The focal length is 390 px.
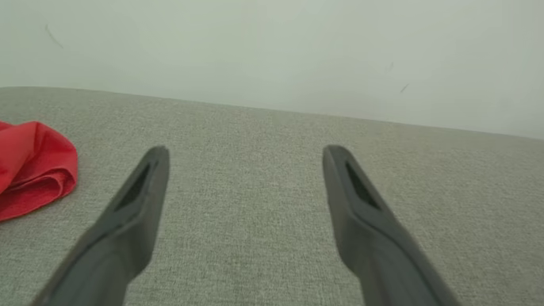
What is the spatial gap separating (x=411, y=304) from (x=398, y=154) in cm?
32.8

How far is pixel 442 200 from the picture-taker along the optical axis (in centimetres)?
31.6

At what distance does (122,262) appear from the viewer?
7.6cm

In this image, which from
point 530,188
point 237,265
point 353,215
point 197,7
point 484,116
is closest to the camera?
point 353,215

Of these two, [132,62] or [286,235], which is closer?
[286,235]

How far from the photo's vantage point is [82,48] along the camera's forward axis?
0.537 m

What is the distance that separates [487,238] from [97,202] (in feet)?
0.889

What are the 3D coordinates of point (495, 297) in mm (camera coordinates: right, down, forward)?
(130, 85, 242)

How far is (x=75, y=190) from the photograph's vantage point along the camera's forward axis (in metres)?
0.260

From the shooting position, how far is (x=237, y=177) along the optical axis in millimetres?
300

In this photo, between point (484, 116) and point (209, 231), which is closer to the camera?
point (209, 231)

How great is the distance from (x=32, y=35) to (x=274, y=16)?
0.355 m

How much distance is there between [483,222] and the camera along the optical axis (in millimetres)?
302

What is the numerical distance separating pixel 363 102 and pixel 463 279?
39.9cm

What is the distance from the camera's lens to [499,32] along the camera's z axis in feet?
1.893

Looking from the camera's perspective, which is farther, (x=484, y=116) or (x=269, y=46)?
(x=484, y=116)

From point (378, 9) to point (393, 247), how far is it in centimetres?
53.6

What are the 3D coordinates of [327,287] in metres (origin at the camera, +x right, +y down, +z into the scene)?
(0.031, 0.076, 0.227)

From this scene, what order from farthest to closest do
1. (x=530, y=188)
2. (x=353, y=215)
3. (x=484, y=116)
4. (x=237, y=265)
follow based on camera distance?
(x=484, y=116) > (x=530, y=188) > (x=237, y=265) > (x=353, y=215)

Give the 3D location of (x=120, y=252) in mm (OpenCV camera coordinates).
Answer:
(-30, 20, 75)

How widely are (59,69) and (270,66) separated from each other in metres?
0.320

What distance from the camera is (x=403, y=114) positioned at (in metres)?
0.631

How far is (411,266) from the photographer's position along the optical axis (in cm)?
7.2
